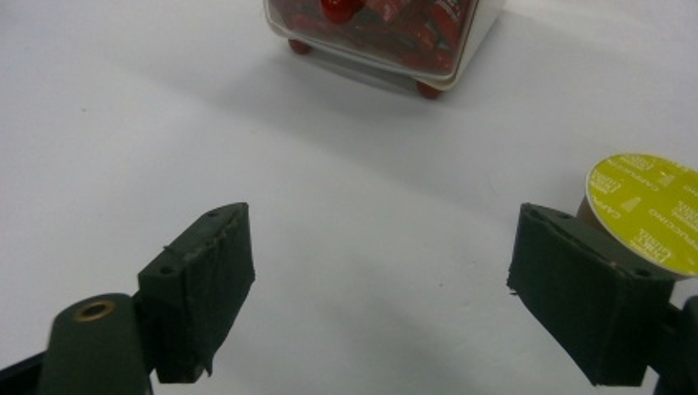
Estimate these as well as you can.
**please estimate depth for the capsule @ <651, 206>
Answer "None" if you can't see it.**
I'd say 124 mm.

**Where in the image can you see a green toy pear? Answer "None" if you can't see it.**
None

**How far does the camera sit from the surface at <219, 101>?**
I'd estimate 210 mm.

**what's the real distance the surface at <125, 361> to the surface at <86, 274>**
approx 121 mm

